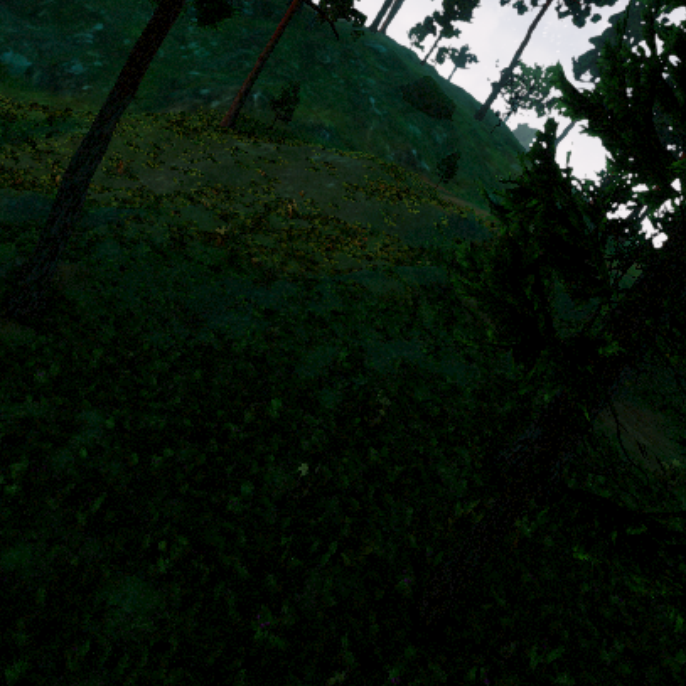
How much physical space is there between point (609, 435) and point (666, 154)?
11650 millimetres

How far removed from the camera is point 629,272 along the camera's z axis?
48597 mm

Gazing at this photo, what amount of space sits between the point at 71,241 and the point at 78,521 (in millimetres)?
12147

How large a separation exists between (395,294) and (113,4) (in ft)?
129

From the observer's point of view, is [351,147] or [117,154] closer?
[117,154]

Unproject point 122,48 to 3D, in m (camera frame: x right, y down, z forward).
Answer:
(-16.30, -21.91, 38.04)

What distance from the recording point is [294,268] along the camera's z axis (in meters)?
19.4

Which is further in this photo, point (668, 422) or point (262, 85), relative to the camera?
point (262, 85)

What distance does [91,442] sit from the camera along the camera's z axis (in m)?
10.2

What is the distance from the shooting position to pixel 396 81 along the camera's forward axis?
52.9 meters

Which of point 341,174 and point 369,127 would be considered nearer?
point 341,174

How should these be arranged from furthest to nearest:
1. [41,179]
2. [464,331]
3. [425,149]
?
[425,149] > [41,179] > [464,331]

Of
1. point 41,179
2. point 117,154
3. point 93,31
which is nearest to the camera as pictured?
point 41,179

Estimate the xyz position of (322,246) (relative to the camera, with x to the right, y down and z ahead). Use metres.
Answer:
(-0.76, -3.88, 21.01)

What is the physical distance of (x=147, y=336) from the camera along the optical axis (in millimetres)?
15286

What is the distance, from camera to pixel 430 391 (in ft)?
48.6

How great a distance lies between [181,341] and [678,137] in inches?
2738

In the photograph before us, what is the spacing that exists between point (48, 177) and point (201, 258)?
12.9 metres

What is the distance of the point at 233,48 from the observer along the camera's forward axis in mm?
44609

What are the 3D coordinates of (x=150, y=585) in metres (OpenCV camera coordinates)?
(-2.62, 3.27, 8.04)

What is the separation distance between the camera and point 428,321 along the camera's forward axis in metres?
18.1

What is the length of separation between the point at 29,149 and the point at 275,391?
897 inches

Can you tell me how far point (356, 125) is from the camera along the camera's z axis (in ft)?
146
